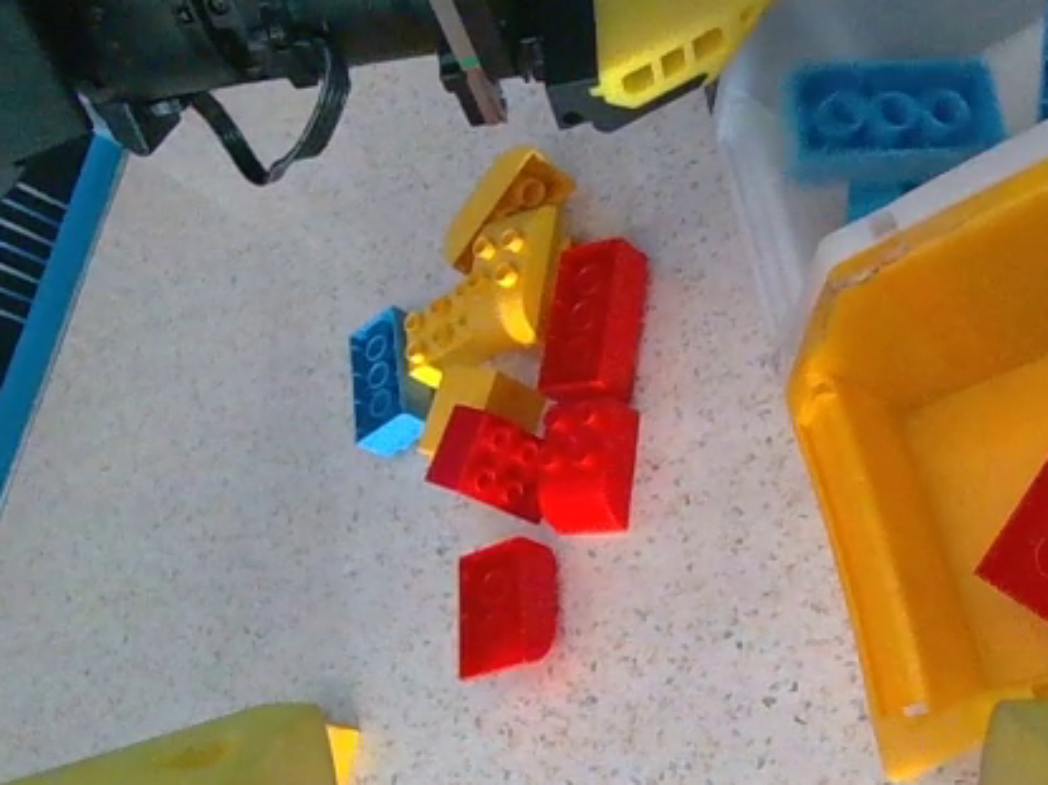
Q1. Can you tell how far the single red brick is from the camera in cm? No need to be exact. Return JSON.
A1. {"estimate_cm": 36}

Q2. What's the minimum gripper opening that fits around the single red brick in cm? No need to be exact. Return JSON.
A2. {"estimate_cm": 4}

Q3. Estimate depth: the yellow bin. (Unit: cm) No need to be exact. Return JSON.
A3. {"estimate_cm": 27}

